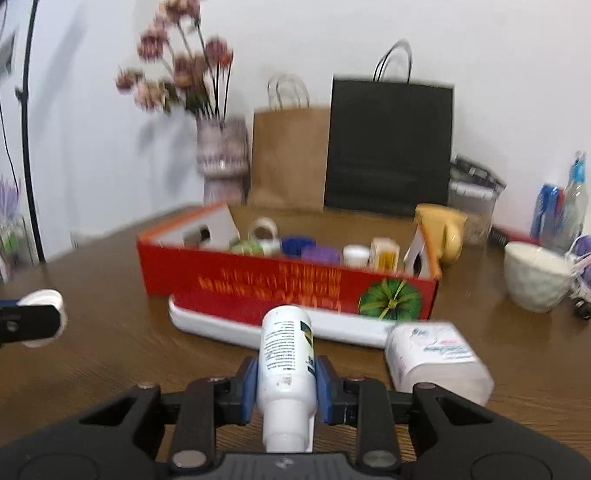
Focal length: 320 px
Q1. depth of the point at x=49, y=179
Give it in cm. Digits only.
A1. 121.2

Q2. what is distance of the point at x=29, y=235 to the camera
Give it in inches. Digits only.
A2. 55.3

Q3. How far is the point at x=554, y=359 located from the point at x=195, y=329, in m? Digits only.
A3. 0.381

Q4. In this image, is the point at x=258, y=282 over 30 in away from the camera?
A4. no

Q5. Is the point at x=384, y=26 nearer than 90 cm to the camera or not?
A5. yes

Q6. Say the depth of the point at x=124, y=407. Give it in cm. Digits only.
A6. 7.2

